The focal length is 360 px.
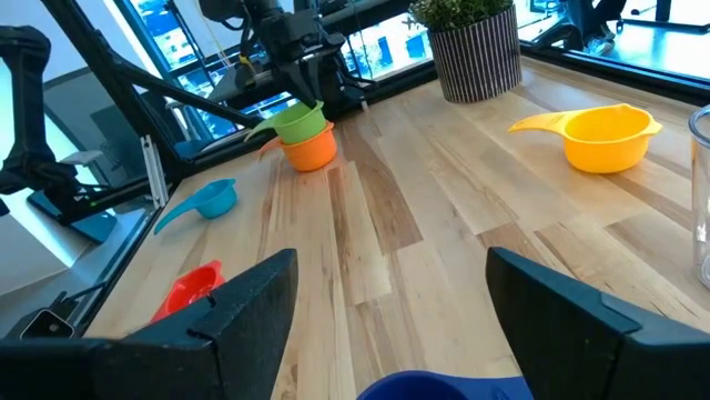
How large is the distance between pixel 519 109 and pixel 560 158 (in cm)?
14.6

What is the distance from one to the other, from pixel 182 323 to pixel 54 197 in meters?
0.921

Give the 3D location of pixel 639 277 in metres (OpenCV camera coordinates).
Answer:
(0.191, 0.052, 0.244)

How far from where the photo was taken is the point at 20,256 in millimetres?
2533

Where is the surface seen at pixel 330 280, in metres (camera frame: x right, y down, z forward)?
(-0.030, 0.077, 0.348)

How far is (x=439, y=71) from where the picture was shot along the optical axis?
0.588 metres

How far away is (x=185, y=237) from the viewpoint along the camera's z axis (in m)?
0.529

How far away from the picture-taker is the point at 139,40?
323.6cm

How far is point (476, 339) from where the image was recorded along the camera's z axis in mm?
249

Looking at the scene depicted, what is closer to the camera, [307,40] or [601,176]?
[601,176]

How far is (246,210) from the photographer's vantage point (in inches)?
21.01

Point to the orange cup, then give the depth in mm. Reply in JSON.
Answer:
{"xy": [308, 150], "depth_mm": 538}

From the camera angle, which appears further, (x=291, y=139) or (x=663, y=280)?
(x=291, y=139)

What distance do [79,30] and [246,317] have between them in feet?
2.507

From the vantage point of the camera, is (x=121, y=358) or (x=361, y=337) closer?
(x=121, y=358)

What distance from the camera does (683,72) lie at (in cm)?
41.4

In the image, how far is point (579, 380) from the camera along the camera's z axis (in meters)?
0.068

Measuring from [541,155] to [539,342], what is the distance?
0.367 metres
